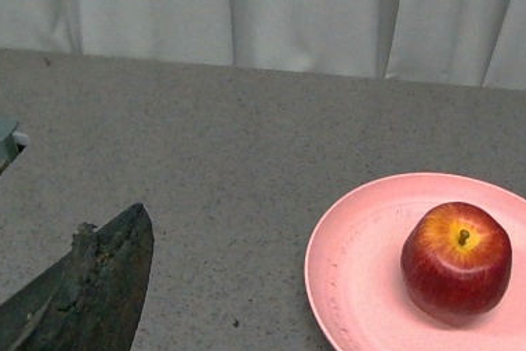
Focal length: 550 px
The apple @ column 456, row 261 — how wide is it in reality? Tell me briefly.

Approximately 7.3 centimetres.

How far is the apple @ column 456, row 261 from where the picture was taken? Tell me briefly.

About 37.4 centimetres.

